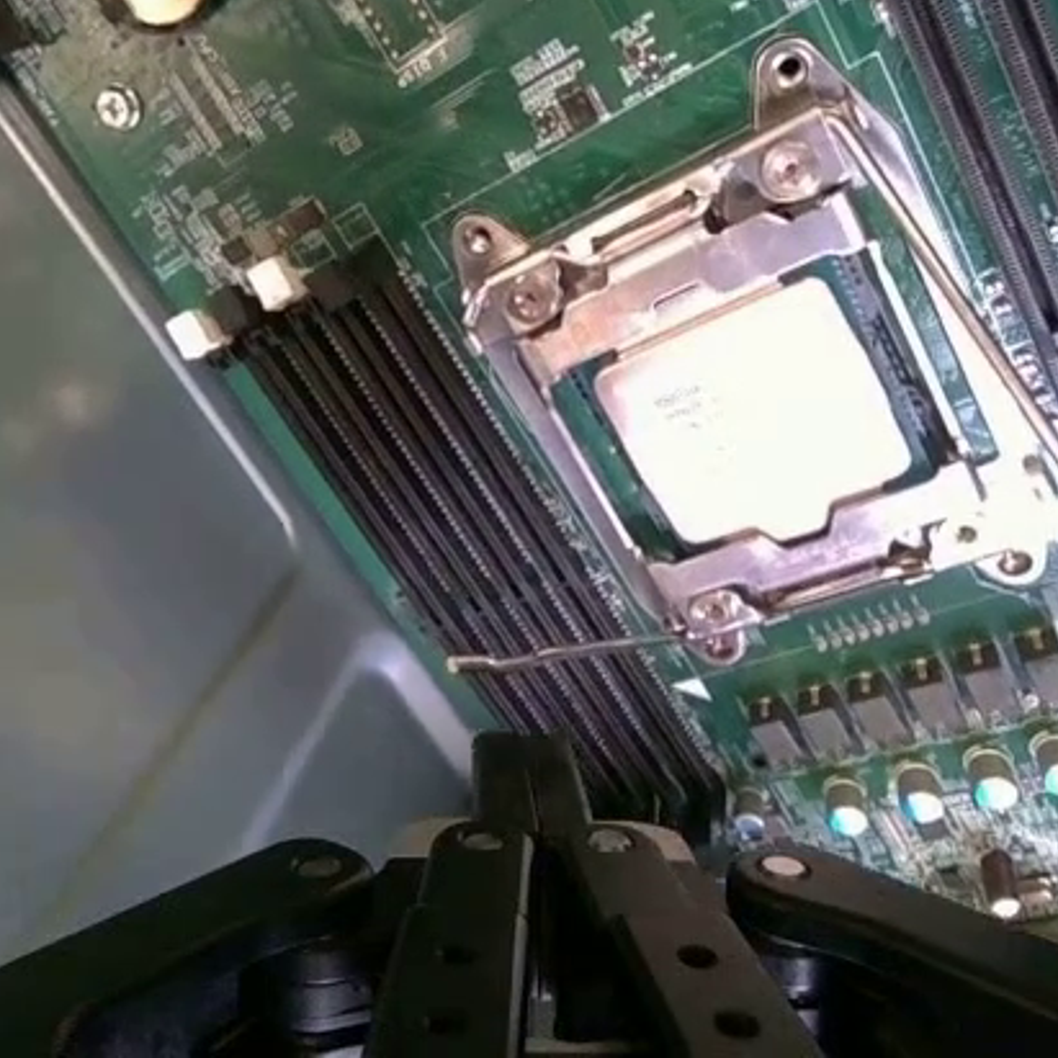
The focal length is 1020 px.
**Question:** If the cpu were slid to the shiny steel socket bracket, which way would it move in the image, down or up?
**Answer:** up

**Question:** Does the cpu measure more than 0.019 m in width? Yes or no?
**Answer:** yes

